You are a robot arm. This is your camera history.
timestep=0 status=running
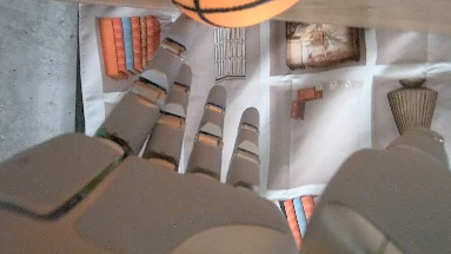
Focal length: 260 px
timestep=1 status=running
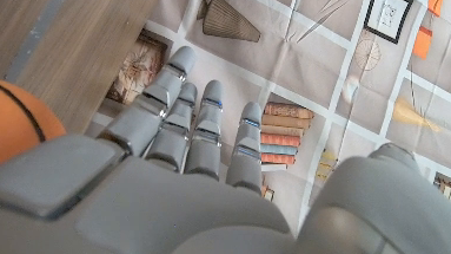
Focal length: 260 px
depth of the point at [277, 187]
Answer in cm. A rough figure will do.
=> 56
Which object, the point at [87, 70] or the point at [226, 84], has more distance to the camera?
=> point at [226, 84]
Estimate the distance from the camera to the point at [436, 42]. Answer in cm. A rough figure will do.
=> 59
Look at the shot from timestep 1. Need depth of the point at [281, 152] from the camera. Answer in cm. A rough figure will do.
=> 56
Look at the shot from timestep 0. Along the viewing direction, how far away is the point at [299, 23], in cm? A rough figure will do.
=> 47
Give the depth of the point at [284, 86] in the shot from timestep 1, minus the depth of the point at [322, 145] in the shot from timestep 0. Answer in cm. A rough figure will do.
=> 8
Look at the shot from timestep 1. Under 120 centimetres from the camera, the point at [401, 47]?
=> Yes.
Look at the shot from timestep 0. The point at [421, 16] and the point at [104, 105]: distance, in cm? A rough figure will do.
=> 59
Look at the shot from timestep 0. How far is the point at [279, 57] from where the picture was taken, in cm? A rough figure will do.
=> 48
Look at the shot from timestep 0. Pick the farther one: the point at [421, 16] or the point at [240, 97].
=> point at [240, 97]
